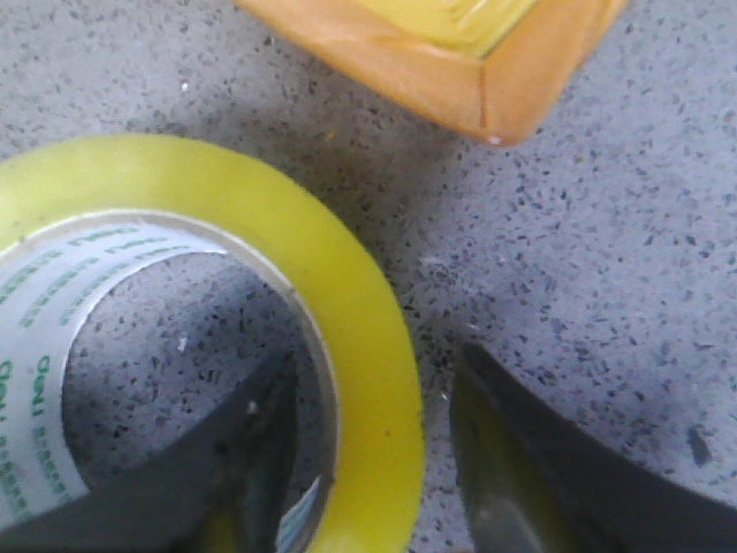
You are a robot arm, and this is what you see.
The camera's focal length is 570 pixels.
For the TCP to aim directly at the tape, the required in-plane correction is 4.6 cm to the left and 4.5 cm up.
